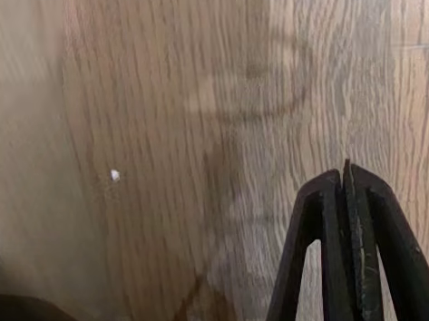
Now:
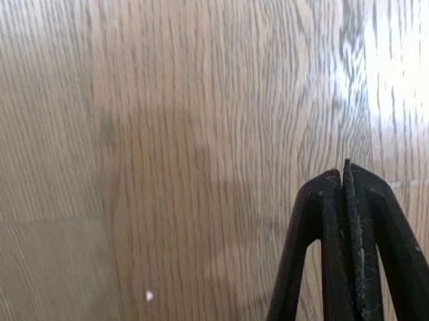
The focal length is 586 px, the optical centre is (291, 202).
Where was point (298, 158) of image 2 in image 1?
[295, 10]
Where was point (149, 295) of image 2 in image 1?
[114, 174]
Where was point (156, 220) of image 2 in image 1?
[116, 86]
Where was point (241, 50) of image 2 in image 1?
out of view
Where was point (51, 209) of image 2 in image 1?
out of view
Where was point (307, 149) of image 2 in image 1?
out of view
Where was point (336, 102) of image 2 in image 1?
out of view
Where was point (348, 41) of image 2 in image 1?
out of view
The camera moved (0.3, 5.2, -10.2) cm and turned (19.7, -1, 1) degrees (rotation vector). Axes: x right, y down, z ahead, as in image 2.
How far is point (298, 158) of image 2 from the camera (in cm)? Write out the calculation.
Match in image 1: (295, 10)
Lens distortion: small
Without the rotation = (295, 10) rotated by (-19.7, 1, -1) degrees = (303, 218)
Parallax in y = 218 − 158 = 60 px
Pixels from centre = 218 − 202 = 16 px
Depth = (focal length × move down − pixels from centre × move ahead) ÷ parallax = (586 × 5.2 − 16 × (-10.2)) ÷ 60 = (3047.2 − (-163.2)) ÷ 60 = 3210.4 ÷ 60 = 53.5 cm
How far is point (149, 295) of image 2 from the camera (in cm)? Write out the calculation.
Match in image 1: (114, 174)
Lens distortion: small
Without the rotation = (114, 174) rotated by (-19.7, 1, -1) degrees = (119, 384)
Parallax in y = 384 − 295 = 89 px
Pixels from centre = 384 − 202 = 182 px
Depth = (focal length × move down − pixels from centre × move ahead) ÷ parallax = (586 × 5.2 − 182 × (-10.2)) ÷ 89 = (3047.2 − (-1856.4)) ÷ 89 = 4903.6 ÷ 89 = 55.1 cm
